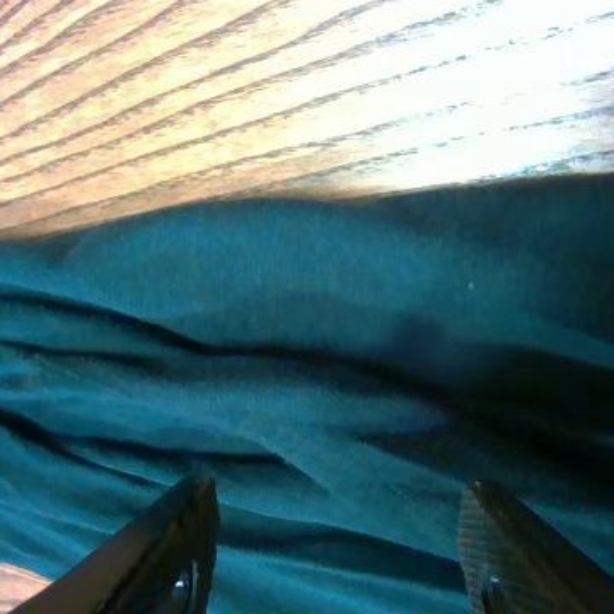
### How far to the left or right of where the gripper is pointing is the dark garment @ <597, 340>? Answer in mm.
Right 60 millimetres

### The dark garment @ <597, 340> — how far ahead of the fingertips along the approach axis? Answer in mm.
40 millimetres

